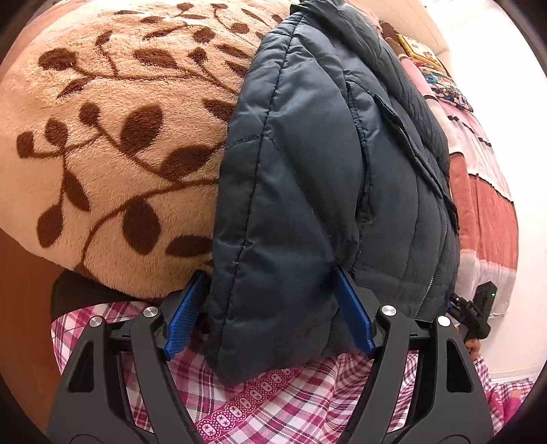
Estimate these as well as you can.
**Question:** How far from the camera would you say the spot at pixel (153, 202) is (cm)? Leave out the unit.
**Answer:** 8.0

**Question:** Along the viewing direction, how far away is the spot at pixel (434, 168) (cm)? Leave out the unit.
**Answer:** 24.9

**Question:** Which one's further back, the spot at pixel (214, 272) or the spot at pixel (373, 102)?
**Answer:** spot at pixel (373, 102)

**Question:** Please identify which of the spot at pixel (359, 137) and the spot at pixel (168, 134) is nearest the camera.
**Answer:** spot at pixel (168, 134)

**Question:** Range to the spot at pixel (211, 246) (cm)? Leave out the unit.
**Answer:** 10.0

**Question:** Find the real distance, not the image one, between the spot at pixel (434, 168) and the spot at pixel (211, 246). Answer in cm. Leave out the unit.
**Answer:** 33.8

